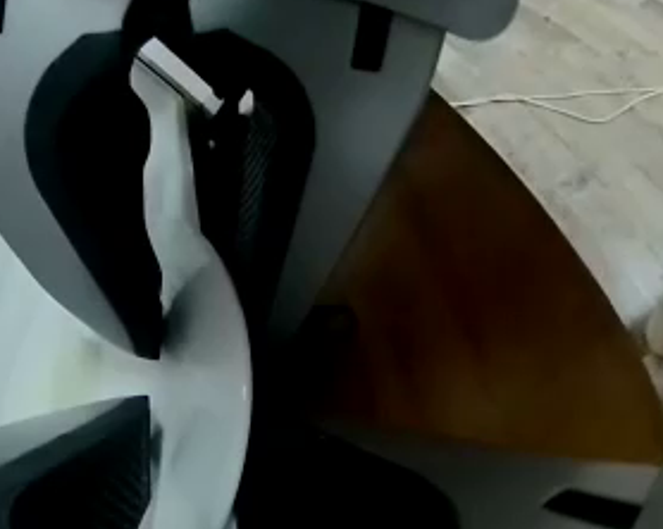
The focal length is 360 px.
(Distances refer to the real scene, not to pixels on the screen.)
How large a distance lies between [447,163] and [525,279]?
65mm

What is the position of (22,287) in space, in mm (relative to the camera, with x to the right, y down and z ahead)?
(-239, 25, 217)

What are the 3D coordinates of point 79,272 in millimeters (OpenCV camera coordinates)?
(-69, 4, 85)

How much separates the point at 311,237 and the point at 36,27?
0.282ft

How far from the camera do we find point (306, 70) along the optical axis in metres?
0.075

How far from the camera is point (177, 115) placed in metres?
0.197

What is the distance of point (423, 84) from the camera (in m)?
0.084

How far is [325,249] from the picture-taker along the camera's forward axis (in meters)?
0.103

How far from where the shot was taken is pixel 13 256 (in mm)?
221

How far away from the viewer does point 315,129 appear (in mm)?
83

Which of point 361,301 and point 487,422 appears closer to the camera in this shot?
point 487,422

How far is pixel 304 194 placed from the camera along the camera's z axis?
9.3 cm

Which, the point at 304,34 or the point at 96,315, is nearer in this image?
the point at 304,34

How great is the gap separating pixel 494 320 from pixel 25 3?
175 mm

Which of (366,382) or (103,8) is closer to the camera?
(103,8)

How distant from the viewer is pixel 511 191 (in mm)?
158

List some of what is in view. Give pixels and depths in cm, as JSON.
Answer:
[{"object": "brown wooden panel", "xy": [478, 310], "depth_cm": 14.8}]

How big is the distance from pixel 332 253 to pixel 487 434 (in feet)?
0.288
